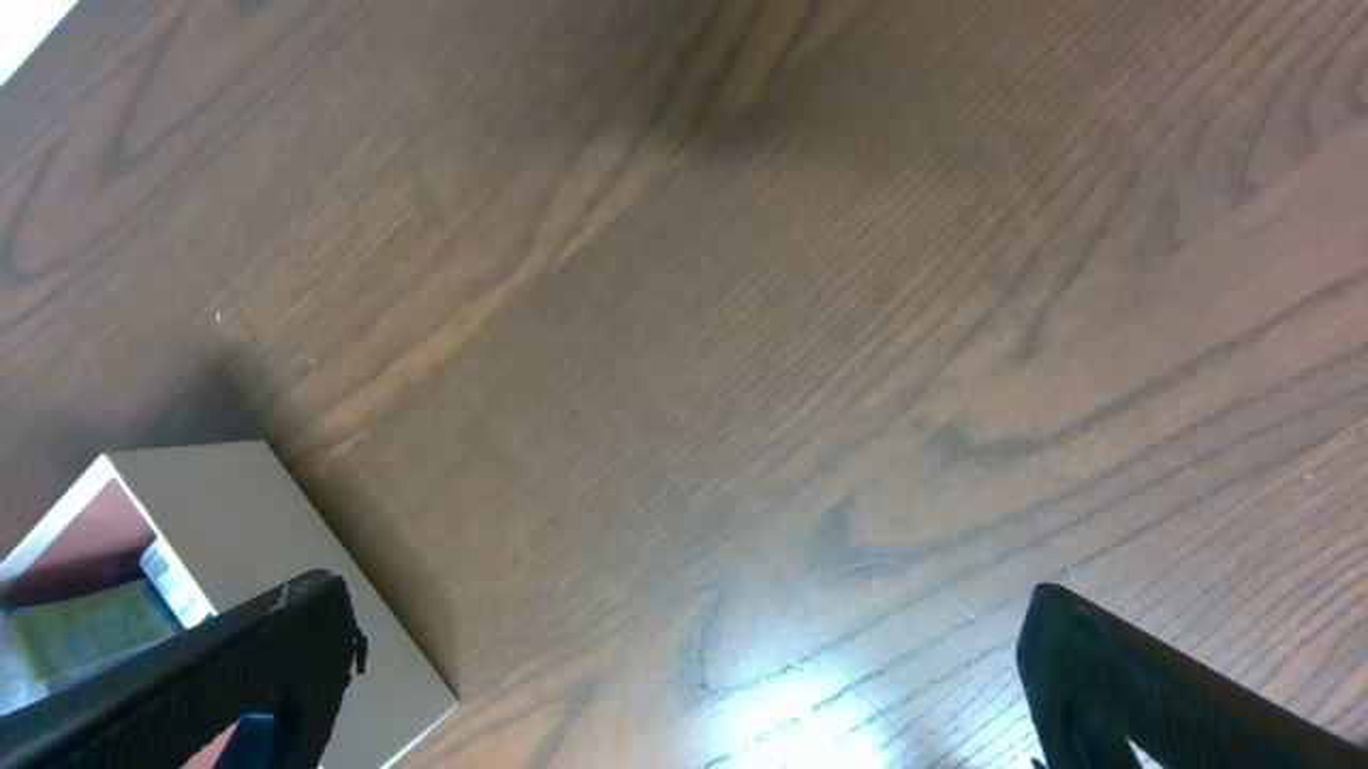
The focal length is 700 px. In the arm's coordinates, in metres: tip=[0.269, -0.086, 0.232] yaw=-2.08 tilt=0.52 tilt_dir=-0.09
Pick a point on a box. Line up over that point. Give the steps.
Box: pixel (206, 500)
Going straight down, the gripper lands at: (794, 477)
Gap right in the picture ≈ -0.277 m
Gap up in the picture ≈ -0.015 m
Picture right, in the arm's axes = (cos(yaw), sin(yaw)) = (cos(-2.08), sin(-2.08)) = (-0.487, -0.873)
Picture up, in the arm's axes = (-sin(yaw), cos(yaw)) = (0.873, -0.487)
Move = gap right * picture right + gap up * picture up = -0.277 * (-0.487, -0.873) + (-0.015) * (0.873, -0.487) = (0.122, 0.249) m
Goal = tip + move = (0.269, -0.086) + (0.122, 0.249) = (0.391, 0.163) m
Distance to move = sqrt(0.122^2 + 0.249^2) = 0.277 m
Already lined up (within 0.02 m)? 0.277 >= 0.02, so no
